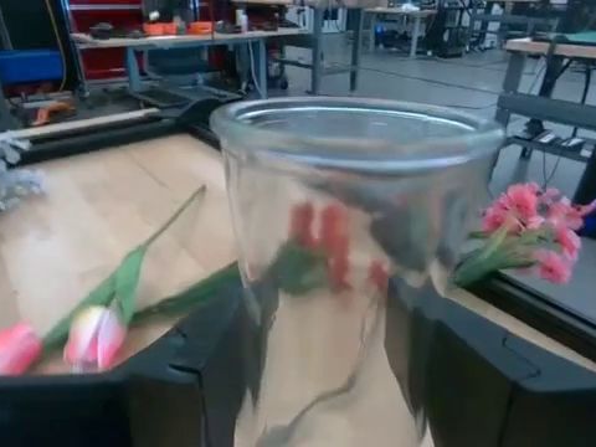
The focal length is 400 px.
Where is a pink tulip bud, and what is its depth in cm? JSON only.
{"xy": [96, 339], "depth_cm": 25.4}
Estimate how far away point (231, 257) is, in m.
0.376
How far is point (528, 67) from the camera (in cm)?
241.6
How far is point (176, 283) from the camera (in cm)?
34.1
